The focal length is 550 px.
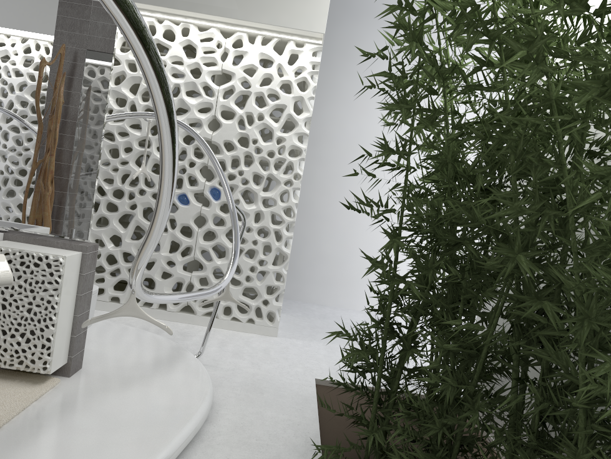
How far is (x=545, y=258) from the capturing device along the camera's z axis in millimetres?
2308

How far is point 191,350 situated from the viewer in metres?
4.98

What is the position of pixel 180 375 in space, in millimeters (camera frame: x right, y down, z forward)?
(-873, 1022, 3875)

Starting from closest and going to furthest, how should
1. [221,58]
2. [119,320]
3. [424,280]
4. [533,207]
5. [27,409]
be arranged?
[533,207]
[27,409]
[424,280]
[119,320]
[221,58]

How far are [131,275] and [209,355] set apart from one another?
2.55 m

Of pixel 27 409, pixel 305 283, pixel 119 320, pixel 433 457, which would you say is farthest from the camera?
pixel 305 283

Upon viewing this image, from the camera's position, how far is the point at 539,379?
2.36 metres

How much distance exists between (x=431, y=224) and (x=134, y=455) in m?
1.95

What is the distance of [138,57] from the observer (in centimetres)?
132

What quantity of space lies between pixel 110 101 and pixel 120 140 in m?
0.42

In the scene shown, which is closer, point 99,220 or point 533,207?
point 533,207

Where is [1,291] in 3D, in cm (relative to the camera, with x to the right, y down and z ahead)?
(-178, 36, 325)

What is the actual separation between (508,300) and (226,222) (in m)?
3.79

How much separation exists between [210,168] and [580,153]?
14.0 ft

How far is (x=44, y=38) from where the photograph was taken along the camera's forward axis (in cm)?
352

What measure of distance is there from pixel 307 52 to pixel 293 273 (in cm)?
346

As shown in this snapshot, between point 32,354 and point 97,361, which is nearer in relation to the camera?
point 32,354

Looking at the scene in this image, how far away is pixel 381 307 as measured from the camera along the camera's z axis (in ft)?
11.0

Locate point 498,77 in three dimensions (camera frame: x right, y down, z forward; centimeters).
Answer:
(111, -87, 317)

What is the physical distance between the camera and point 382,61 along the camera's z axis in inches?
315

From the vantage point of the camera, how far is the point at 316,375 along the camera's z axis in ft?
15.9

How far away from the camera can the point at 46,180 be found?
3.57 meters

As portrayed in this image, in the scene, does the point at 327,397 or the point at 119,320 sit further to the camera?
the point at 119,320
